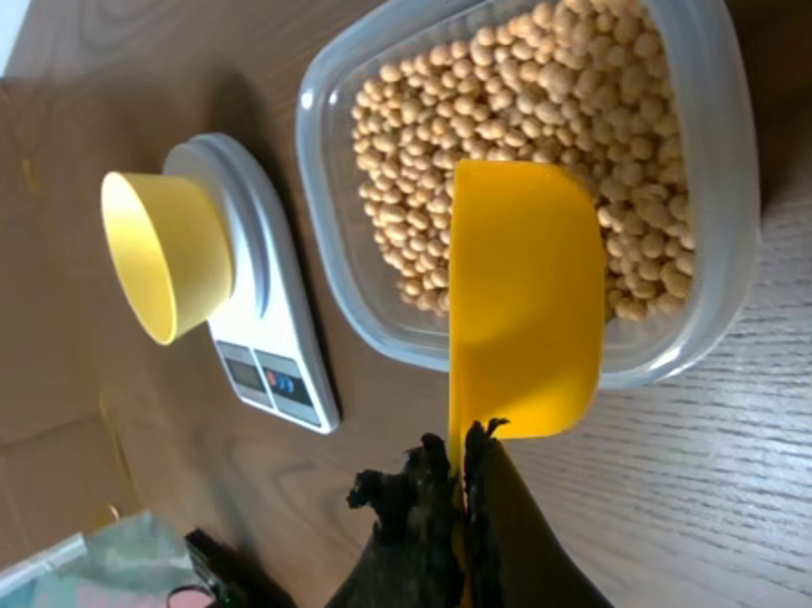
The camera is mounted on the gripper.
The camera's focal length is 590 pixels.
<question>Should the operator aim the camera further right or left to push the scale near (258, 325) out of the frame sooner?</question>
<answer>right</answer>
<question>In which direction, right or left, would the scale near (258, 325) travel across the frame if it were taken away from the middle?</question>
<answer>left</answer>
